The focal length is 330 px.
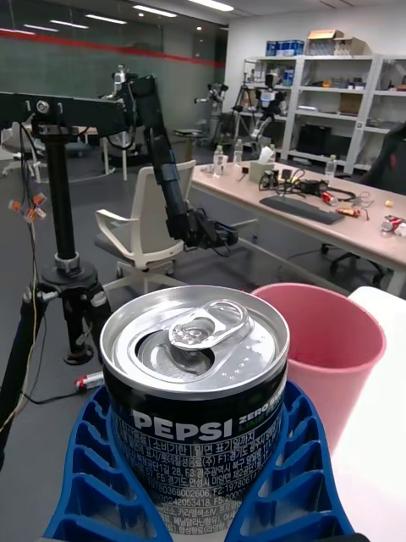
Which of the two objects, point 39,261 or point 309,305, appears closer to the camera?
point 309,305

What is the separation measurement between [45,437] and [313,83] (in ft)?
24.341

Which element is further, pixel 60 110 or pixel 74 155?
pixel 74 155

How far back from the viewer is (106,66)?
6351mm

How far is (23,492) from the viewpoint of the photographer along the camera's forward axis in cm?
116.5

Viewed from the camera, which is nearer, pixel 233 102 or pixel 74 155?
pixel 74 155

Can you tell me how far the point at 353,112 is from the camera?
6181 mm

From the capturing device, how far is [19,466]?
1245 mm

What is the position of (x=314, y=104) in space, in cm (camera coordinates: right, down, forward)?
(228.3, -340.8, 668.3)

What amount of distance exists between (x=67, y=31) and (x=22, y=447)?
273.11 inches

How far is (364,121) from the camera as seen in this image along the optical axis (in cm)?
600.2

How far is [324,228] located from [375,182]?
1385 mm

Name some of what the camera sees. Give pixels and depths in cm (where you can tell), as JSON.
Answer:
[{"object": "aluminum can", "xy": [197, 398]}, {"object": "pink bin", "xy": [334, 356], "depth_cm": 44.9}]

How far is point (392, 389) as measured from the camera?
0.595 meters

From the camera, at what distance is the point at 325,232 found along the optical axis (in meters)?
1.550

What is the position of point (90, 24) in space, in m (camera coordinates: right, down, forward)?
(-2.036, -4.519, 5.998)

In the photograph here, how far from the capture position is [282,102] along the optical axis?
597.2cm

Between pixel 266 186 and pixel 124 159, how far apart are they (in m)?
3.507
